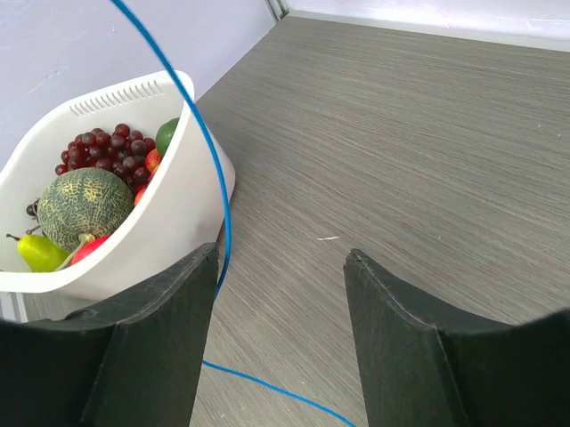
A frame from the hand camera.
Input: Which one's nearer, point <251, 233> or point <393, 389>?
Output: Point <393, 389>.
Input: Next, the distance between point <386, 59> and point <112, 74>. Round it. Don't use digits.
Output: Forty-seven centimetres.
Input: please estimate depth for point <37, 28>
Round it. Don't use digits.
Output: Fifty-three centimetres.
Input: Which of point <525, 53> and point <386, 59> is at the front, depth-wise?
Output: Point <525, 53>.
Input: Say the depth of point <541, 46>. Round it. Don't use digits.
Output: Forty centimetres.
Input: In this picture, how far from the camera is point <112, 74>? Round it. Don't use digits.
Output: Sixty-two centimetres.
